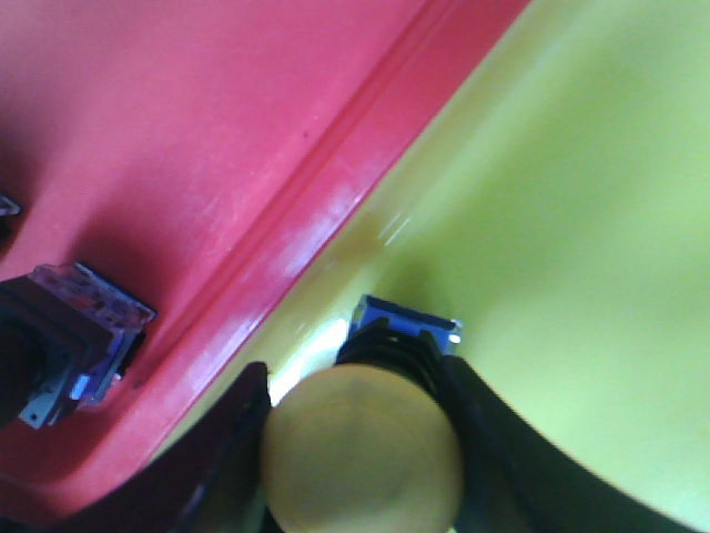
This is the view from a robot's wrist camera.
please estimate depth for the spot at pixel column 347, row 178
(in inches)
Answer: Approximately 5.4 inches.
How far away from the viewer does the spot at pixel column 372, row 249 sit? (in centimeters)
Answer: Approximately 16.9 centimeters.
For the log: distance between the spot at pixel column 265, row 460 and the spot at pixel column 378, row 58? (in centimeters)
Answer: Approximately 11.5 centimeters.
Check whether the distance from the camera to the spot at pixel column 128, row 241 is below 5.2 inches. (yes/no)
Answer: No.
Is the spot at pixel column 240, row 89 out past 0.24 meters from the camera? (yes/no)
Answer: No.
